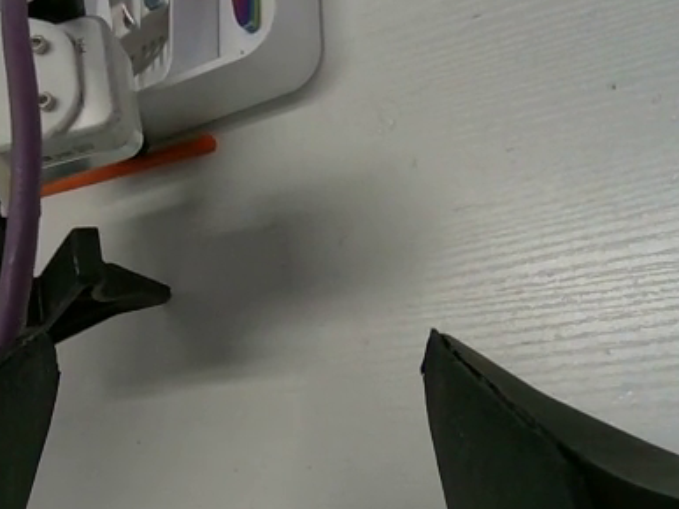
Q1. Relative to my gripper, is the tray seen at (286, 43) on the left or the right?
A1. right

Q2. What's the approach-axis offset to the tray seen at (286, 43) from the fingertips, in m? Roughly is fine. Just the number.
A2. 0.19

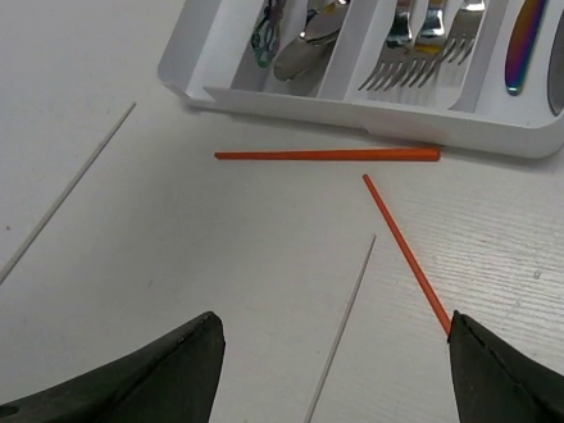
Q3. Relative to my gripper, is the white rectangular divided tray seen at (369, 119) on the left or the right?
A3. right

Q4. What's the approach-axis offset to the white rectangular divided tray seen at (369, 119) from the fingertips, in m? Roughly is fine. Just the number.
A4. 0.22

